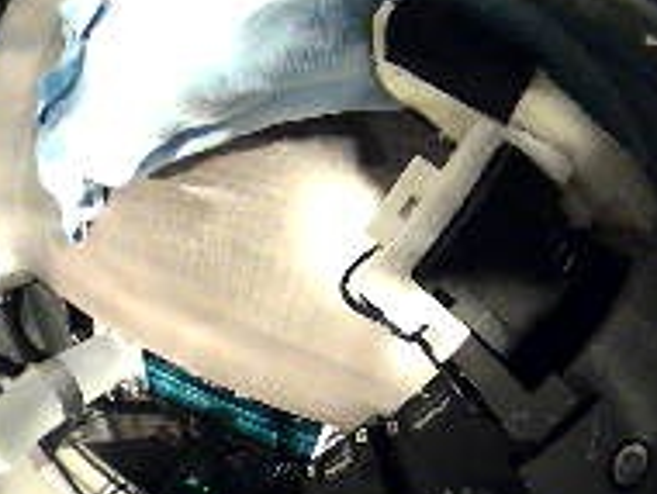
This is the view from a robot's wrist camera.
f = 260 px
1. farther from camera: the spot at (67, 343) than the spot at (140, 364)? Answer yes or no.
Yes.
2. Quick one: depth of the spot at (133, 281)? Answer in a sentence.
Seen from the camera, the spot at (133, 281) lies at a depth of 9 in.
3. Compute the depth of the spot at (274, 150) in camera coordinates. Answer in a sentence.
The distance between the camera and the spot at (274, 150) comes out to 7 in.
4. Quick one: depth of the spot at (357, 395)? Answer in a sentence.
Relative to the camera, the spot at (357, 395) sits at a depth of 8 in.
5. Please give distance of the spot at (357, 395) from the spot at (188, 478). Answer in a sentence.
In the real scene, the spot at (357, 395) and the spot at (188, 478) are separated by 13 in, point to point.
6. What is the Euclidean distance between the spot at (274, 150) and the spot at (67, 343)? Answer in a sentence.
The real-world distance between the spot at (274, 150) and the spot at (67, 343) is approximately 58 in.
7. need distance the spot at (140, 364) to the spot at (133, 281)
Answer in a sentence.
The segment joining the spot at (140, 364) and the spot at (133, 281) has a length of 10 in.
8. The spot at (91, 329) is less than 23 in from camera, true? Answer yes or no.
No.
